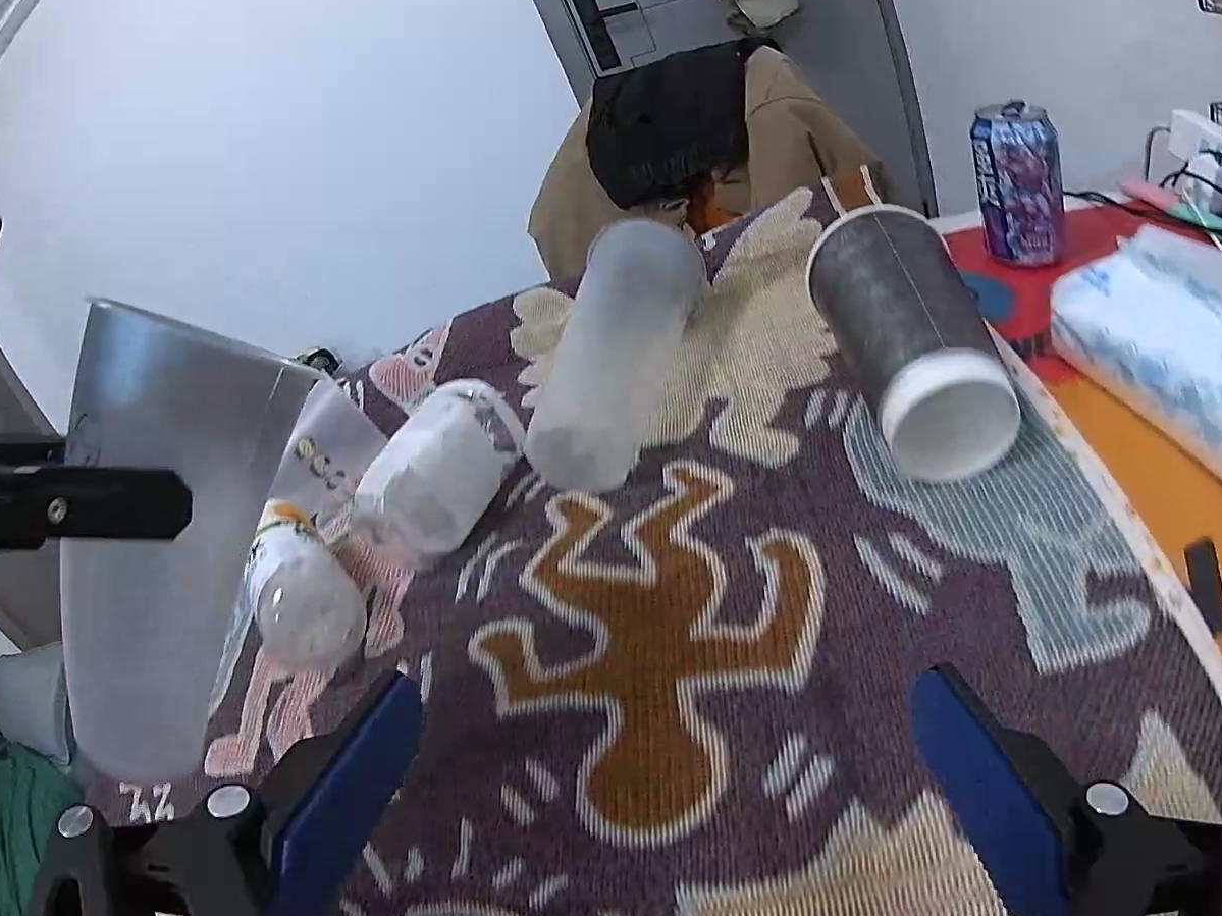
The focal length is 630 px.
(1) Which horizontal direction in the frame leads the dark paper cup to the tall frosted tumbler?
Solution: Left.
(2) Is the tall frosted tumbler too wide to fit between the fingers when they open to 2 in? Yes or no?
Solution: Yes.
